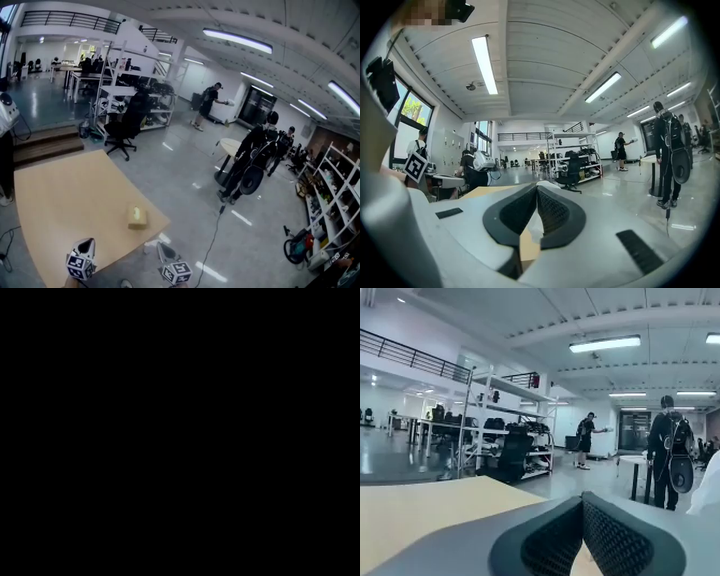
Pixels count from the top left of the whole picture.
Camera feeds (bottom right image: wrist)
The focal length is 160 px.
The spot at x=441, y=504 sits 2 feet from the camera.
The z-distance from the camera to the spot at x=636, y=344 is 6 feet.
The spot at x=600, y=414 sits 16 feet from the camera.
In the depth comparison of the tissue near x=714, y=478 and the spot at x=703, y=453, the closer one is the tissue near x=714, y=478.
